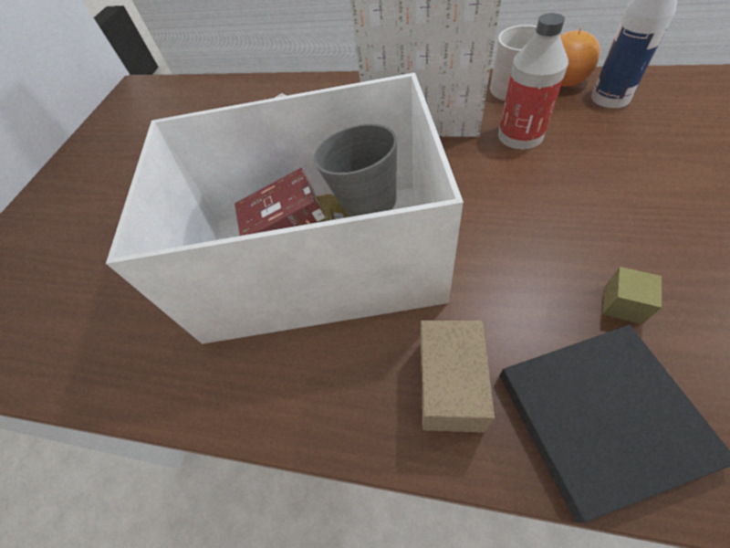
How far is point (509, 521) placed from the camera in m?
1.001

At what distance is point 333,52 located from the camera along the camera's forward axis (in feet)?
2.950

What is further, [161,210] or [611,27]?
[611,27]

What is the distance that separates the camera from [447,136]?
612mm

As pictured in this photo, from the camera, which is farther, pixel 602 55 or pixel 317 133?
pixel 602 55

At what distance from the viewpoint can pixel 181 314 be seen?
1.302 ft

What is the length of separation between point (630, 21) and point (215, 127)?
568 millimetres

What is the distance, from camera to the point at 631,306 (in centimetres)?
39.1

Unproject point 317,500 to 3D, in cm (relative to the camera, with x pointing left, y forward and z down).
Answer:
(13.6, 107.8, 64.3)

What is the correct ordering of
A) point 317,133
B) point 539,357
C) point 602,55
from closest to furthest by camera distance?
point 539,357 < point 317,133 < point 602,55

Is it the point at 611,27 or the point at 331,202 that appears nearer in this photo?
the point at 331,202

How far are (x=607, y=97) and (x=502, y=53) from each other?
179mm

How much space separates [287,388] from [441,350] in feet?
0.574

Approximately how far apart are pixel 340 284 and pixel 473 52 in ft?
1.192

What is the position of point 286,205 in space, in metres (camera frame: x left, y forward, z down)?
(0.086, 0.415, -0.075)

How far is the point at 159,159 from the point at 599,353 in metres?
0.506

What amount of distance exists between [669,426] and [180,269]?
45.3 centimetres

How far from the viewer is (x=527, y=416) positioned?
1.157ft

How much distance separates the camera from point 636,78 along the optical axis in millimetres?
565

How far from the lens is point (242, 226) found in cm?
42.0

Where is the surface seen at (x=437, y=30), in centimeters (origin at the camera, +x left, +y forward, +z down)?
(-9.3, 48.4, -31.0)

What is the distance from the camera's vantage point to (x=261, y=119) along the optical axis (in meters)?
0.438

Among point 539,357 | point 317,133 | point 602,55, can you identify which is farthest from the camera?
point 602,55
